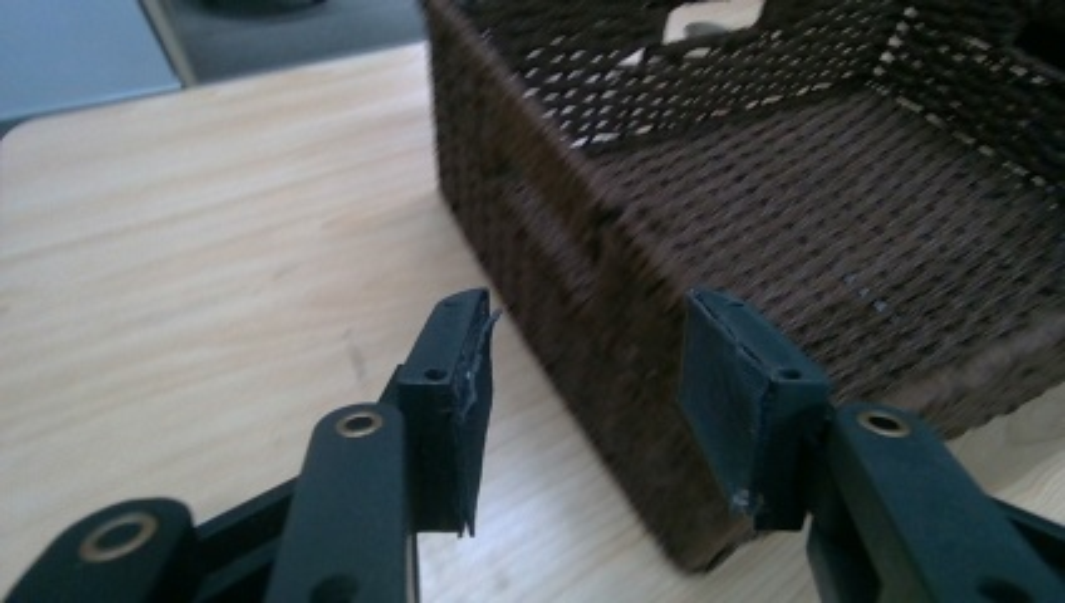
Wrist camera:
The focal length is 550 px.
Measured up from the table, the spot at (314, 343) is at 0.00 metres.
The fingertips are 0.14 metres off the table.
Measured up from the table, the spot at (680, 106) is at 0.03 metres.
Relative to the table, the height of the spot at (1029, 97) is 0.05 metres.
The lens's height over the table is 0.23 metres.
